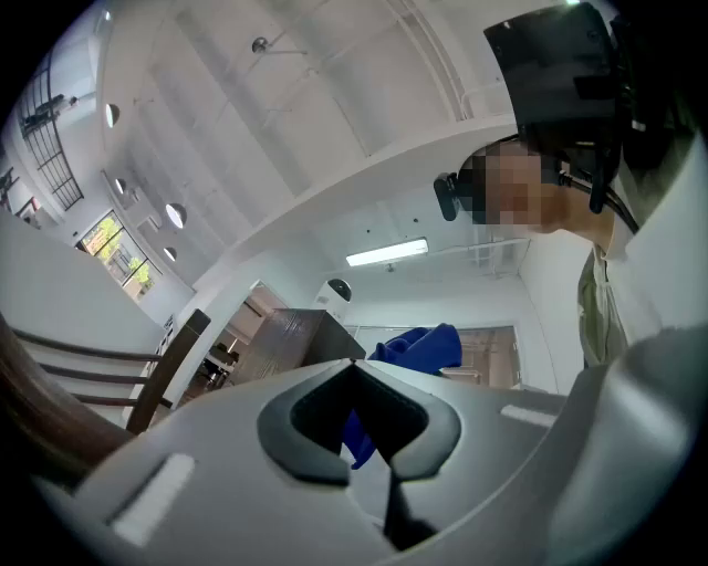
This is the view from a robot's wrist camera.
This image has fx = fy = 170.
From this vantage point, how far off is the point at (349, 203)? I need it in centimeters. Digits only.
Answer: 104.1
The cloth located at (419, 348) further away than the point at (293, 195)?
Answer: No
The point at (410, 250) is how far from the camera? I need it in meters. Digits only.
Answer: 2.163
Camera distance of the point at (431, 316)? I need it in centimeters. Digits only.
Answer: 247.1
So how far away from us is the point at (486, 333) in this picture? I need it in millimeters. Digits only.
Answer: 1999
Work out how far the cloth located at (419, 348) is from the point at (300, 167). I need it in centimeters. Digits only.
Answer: 281.3
